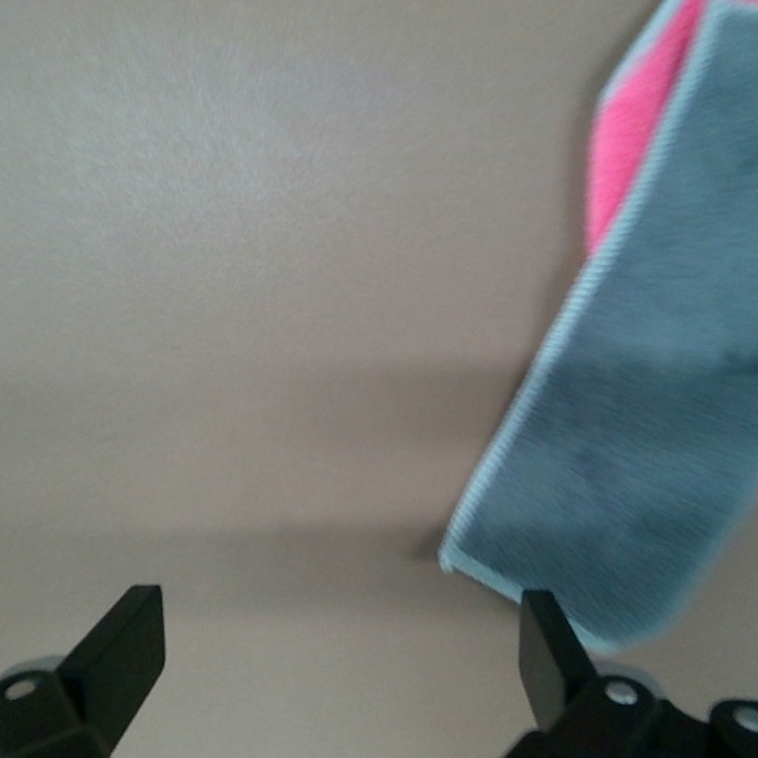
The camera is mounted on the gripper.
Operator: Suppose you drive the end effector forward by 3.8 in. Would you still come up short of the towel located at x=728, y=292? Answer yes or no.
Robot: No.
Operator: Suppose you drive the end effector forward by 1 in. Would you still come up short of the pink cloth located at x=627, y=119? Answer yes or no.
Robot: Yes.
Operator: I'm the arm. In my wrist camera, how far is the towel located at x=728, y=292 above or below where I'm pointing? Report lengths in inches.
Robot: up: 3.3
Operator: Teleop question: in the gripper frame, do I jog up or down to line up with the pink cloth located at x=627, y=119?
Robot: up
